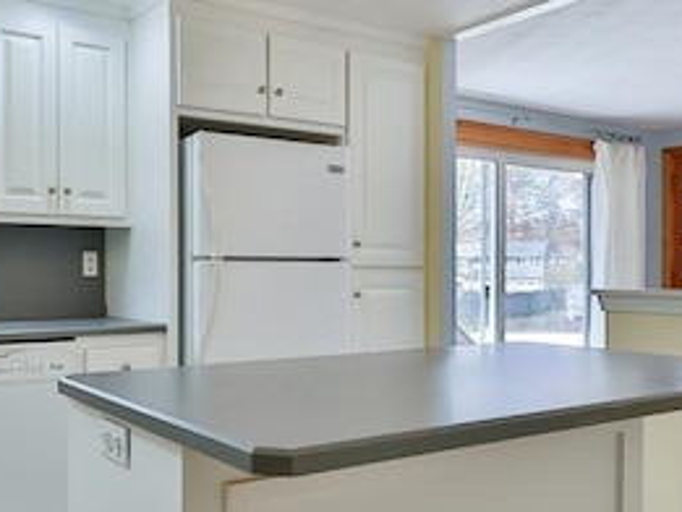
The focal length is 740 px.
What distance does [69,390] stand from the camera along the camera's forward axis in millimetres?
1380

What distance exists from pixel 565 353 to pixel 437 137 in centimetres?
181

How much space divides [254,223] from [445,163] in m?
1.19

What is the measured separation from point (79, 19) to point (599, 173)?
439 cm

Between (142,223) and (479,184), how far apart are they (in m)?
3.02

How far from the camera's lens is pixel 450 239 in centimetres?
368

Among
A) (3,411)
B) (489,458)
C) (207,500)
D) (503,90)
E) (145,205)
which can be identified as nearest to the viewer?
(207,500)

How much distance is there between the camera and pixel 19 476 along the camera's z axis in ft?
8.26

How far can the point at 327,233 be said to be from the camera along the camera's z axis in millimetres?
3095

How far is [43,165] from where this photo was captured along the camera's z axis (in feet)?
9.20

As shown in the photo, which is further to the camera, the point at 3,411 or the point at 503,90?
the point at 503,90

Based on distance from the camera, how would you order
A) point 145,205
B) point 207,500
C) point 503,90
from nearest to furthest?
1. point 207,500
2. point 145,205
3. point 503,90

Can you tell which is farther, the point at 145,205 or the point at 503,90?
the point at 503,90

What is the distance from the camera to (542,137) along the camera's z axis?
5712mm

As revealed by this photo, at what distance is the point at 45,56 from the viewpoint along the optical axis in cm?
281

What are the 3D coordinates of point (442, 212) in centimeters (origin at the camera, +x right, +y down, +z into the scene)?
(45, -21, 367)

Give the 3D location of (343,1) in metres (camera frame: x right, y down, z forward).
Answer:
(-0.01, -1.05, 3.11)

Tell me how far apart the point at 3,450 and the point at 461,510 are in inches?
68.7

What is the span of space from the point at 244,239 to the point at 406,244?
980 mm

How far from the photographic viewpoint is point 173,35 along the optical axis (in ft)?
9.18

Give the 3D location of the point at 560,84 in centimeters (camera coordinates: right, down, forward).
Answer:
(133, -108, 497)

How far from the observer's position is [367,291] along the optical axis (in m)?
3.40

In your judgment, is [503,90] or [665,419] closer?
[665,419]
